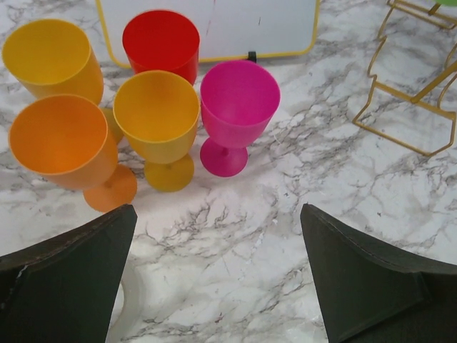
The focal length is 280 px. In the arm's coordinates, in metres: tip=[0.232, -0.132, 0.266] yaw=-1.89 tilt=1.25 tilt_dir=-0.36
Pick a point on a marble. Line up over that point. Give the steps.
Marble: at (219, 260)
Where the gripper would land: (202, 256)
Offset right in the image: about 0.024 m
Offset up in the image: about -0.005 m
Image right, in the arm's axes = (cos(yaw), sin(yaw)) = (cos(-1.89), sin(-1.89)) = (-0.314, -0.949)
Image up, in the arm's axes = (-sin(yaw), cos(yaw)) = (0.949, -0.314)
Move = offset right * image right + offset up * image up = 0.024 * (-0.314, -0.949) + (-0.005) * (0.949, -0.314) = (-0.012, -0.021) m
Target = tip + move = (0.232, -0.132) + (-0.012, -0.021) = (0.220, -0.153) m
Distance to move = sqrt((-0.012)^2 + (-0.021)^2) = 0.024 m
Already lined up (within 0.02 m)? 0.024 >= 0.02, so no
